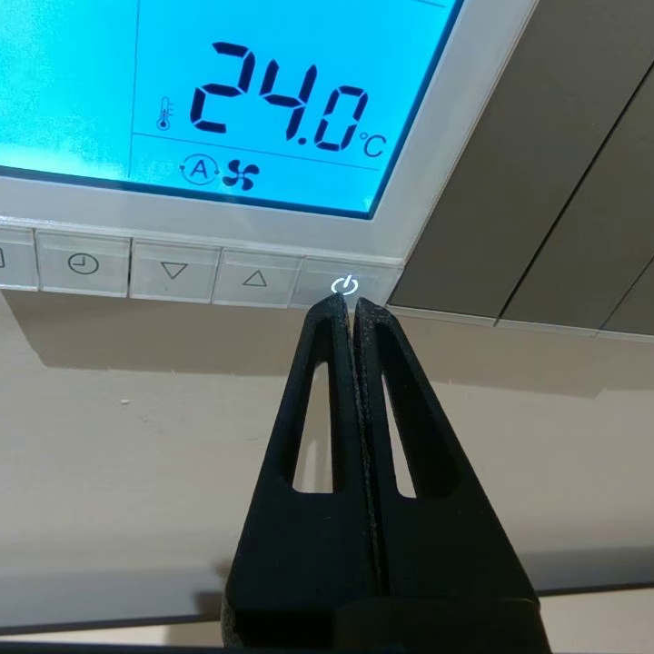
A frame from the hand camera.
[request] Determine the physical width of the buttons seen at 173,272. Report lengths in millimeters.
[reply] 16 millimeters
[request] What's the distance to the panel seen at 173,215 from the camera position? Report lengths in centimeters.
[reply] 10.5 centimeters
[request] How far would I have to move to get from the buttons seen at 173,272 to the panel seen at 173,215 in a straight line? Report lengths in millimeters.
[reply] 13 millimeters
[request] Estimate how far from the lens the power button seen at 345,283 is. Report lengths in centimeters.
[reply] 12.2 centimeters
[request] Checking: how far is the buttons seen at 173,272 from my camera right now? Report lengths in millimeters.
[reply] 115 millimeters
